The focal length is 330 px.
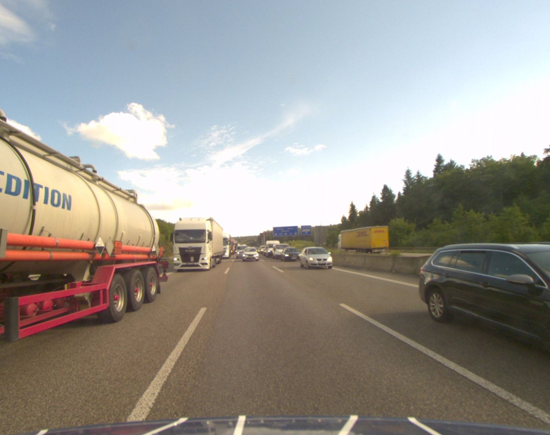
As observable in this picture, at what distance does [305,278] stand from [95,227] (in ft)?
39.6

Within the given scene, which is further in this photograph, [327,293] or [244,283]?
[244,283]

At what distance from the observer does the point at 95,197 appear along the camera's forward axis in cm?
699

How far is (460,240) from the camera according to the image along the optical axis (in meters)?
46.6

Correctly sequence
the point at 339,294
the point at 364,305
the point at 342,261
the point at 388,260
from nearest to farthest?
the point at 364,305 → the point at 339,294 → the point at 388,260 → the point at 342,261

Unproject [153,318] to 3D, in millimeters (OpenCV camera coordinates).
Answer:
(-3016, 2496, 7661)

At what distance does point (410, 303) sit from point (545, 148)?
89.9m

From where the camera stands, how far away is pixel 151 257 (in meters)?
9.60

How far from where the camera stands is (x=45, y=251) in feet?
14.5

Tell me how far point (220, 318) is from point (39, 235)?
428cm

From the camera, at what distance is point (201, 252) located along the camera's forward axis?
22.2 metres

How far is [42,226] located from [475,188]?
9180 centimetres

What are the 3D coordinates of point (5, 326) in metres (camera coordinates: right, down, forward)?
(-3.15, 1.26, 3.45)

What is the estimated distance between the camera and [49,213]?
480 cm

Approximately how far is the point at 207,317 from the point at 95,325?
8.39 ft

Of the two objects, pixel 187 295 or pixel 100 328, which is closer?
pixel 100 328

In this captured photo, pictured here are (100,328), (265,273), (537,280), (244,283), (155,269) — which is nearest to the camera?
(537,280)

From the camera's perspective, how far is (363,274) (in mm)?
17945

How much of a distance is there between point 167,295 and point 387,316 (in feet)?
25.0

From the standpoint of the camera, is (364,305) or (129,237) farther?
(364,305)

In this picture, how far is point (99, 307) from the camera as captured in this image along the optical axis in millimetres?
5866

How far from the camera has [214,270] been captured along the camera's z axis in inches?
922

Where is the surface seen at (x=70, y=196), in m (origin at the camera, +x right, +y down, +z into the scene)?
(-3.69, -0.37, 5.65)
